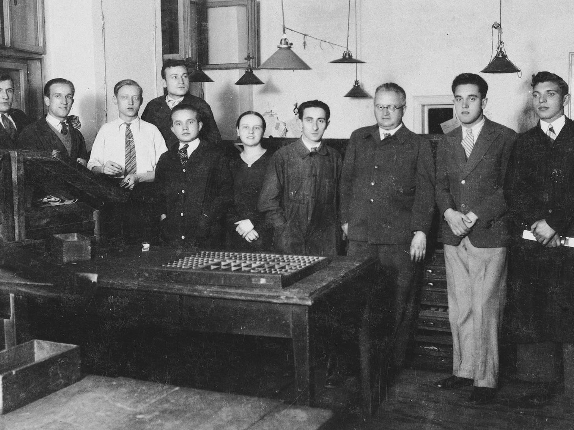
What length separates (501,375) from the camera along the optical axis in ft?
12.9

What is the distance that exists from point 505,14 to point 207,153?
5947mm

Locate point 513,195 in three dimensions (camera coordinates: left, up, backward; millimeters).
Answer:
(-1192, 102, -3456)

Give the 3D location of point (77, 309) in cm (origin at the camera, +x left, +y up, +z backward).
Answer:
(96, -43, -300)

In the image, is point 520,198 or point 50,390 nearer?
point 50,390

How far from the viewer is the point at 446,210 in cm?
360

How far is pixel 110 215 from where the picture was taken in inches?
140

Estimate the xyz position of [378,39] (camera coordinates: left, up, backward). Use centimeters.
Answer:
(-129, 247, -923)

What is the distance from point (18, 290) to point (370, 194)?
2.14 meters

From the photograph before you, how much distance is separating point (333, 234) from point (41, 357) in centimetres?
233

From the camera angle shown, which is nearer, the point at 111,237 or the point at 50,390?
the point at 50,390

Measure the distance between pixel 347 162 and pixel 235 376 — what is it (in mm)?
1461

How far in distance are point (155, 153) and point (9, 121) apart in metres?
0.98

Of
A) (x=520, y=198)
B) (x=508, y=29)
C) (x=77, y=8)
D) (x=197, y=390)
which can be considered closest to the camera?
(x=197, y=390)

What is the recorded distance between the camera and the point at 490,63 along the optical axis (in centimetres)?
658

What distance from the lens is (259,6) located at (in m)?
9.83

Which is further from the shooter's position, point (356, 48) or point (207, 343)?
point (356, 48)

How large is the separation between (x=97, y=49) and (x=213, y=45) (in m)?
4.02

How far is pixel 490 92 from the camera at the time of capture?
8.68 meters

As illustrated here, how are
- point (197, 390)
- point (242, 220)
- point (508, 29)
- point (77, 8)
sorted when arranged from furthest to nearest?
point (508, 29), point (77, 8), point (242, 220), point (197, 390)

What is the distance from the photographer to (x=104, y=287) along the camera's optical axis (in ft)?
9.27

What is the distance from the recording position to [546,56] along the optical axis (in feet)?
27.2

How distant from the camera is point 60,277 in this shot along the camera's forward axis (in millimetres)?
2334
